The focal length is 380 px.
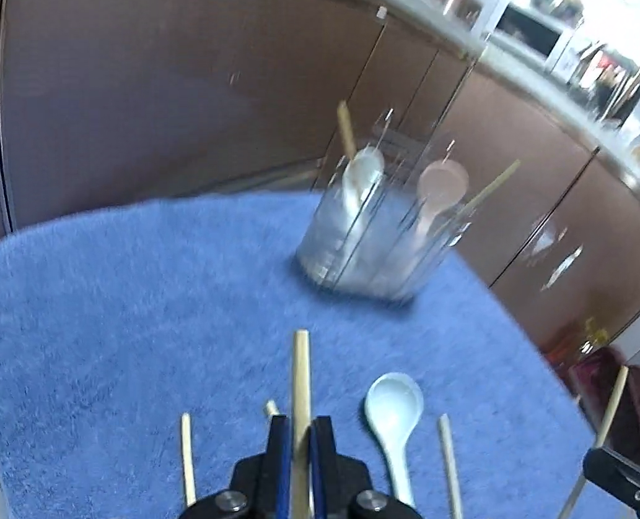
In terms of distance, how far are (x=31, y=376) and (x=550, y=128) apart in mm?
1231

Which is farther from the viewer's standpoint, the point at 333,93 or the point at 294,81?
the point at 333,93

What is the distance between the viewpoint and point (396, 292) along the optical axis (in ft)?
1.30

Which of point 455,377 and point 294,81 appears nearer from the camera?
point 455,377

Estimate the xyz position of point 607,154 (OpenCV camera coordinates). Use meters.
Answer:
(0.820, -0.346, 0.837)

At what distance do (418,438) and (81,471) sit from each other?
0.857 feet

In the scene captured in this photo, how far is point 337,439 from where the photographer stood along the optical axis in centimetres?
26.1

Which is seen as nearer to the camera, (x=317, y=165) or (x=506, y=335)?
(x=506, y=335)

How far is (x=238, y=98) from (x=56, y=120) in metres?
0.23

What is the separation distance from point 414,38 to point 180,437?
30.28 inches

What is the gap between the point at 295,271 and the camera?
38.4 cm

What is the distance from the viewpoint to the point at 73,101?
0.874 ft

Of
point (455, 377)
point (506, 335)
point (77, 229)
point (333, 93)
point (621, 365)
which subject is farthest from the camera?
point (621, 365)

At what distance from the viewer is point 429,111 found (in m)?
0.99

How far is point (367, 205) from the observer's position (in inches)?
13.37

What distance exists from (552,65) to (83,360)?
1733 mm

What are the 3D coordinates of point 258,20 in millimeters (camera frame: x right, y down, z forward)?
(-65, -279, 371)

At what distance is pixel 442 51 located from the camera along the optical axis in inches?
30.91

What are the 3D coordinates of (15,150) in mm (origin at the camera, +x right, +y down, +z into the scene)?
(-258, -111, 243)

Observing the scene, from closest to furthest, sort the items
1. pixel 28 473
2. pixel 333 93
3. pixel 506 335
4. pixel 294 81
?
pixel 28 473, pixel 506 335, pixel 294 81, pixel 333 93

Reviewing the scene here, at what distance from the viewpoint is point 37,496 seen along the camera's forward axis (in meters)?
0.15

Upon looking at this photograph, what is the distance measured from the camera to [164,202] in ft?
1.28

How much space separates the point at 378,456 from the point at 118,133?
1.257ft
